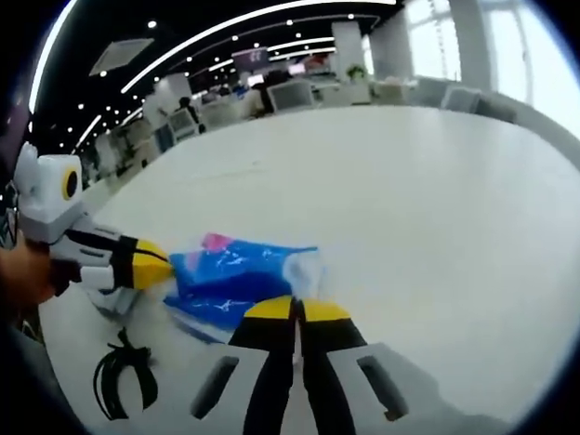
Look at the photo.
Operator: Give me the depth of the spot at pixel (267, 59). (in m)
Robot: I'd estimate 2.40 metres.
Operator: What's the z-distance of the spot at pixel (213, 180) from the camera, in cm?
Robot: Roughly 38 centimetres from the viewpoint.
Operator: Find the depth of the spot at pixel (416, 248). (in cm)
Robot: 16 centimetres or so.
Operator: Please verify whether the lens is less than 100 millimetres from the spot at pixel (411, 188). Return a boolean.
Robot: False
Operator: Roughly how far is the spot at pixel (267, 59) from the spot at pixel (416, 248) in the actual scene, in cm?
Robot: They're about 343 centimetres apart.
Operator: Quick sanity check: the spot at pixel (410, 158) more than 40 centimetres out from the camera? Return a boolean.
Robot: False
